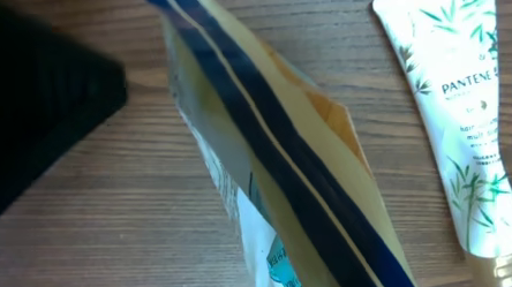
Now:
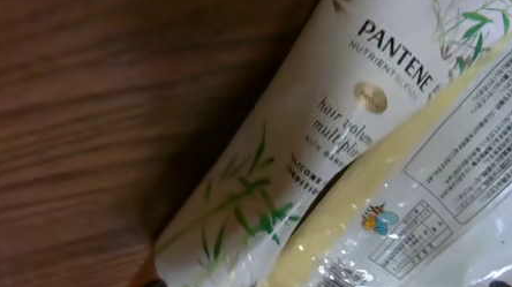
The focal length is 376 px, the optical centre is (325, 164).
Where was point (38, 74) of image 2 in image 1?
[329, 68]
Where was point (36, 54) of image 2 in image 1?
[334, 58]
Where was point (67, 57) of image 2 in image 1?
[348, 63]
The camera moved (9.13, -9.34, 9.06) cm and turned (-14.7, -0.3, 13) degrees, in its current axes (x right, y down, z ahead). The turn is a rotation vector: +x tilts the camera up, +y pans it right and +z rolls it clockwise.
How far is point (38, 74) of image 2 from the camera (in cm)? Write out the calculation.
Match in image 1: (329, 68)
Lens distortion: small
Without the rotation = (329, 68) rotated by (14.7, 0.3, -13) degrees = (296, -42)
Parallax in x = 296 - 38 = 258 px
Pixels from centre = 296 - 325 = -29 px
Depth = (focal length * move right - pixels from centre * move ahead) / parallax = (376 * 9.13 - (-29) * 9.06) / 258 = (3432.88 - (-262.74)) / 258 = 3695.62 / 258 = 14.3 cm
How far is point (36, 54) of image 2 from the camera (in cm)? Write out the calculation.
Match in image 1: (334, 58)
Lens distortion: small
Without the rotation = (334, 58) rotated by (14.7, 0.3, -13) degrees = (298, -56)
Parallax in x = 298 - 36 = 262 px
Pixels from centre = 298 - 325 = -27 px
Depth = (focal length * move right - pixels from centre * move ahead) / parallax = (376 * 9.13 - (-27) * 9.06) / 262 = (3432.88 - (-244.62)) / 262 = 3677.5 / 262 = 14.0 cm
